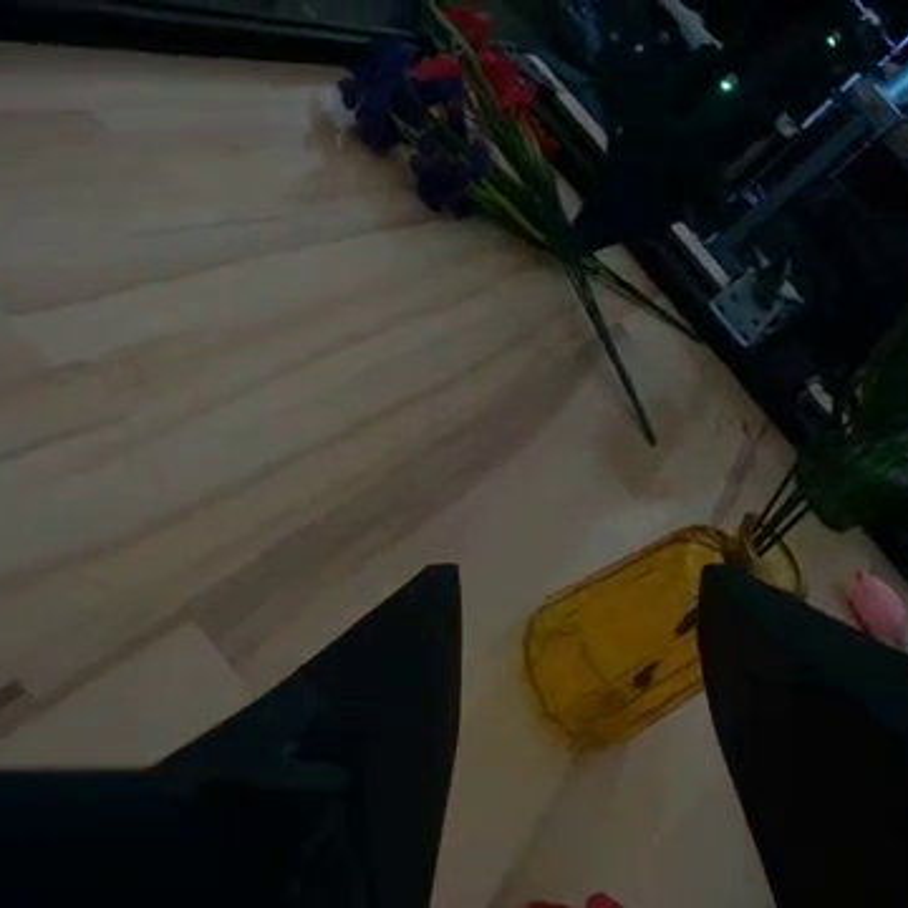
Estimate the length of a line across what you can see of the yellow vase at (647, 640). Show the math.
Actual size ≈ 5.7 cm
Edge pixels: (608, 568), (681, 701)
Size in the image = √((681 - 608)² + (701 - 568)²) = 152 px
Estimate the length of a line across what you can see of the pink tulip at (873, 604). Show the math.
Actual size ≈ 5.1 cm
Edge pixels: (854, 585), (904, 635)
Size in the image = √((904 - 854)² + (635 - 585)²) = 71 px
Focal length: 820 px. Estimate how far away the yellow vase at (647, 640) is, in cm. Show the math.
Depth = focal length · actual size / size in the image = 820 · 5.7 / 152 = 30.8 cm
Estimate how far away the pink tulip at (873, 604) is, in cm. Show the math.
Depth = focal length · actual size / size in the image = 820 · 5.1 / 71 = 58.9 cm
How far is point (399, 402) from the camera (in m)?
0.386
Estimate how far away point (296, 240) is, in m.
0.404
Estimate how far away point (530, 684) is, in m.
0.338
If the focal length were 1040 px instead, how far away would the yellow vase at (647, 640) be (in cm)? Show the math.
Depth = focal length · actual size / size in the image = 1040 · 5.7 / 152 = 39.0 cm
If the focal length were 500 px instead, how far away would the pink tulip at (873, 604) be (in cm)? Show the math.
Depth = focal length · actual size / size in the image = 500 · 5.1 / 71 = 35.9 cm
